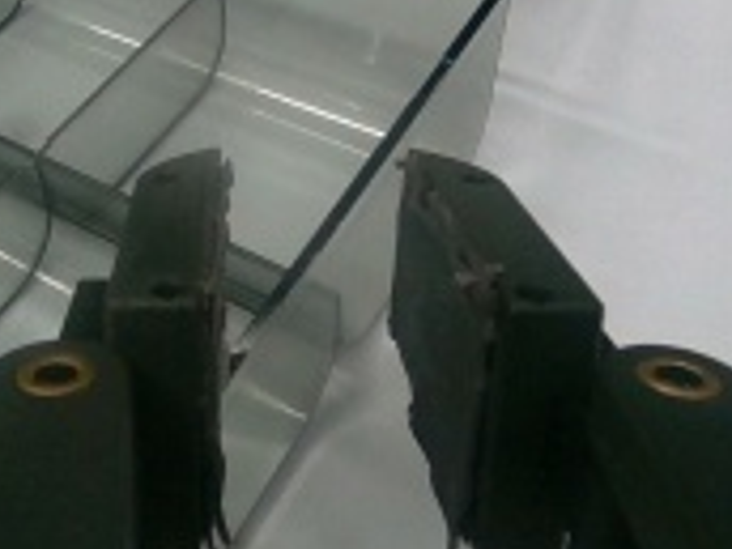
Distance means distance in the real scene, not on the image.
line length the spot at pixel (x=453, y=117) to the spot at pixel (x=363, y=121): 4.0 cm
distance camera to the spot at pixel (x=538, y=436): 7.8 cm
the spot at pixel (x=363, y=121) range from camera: 19.5 cm
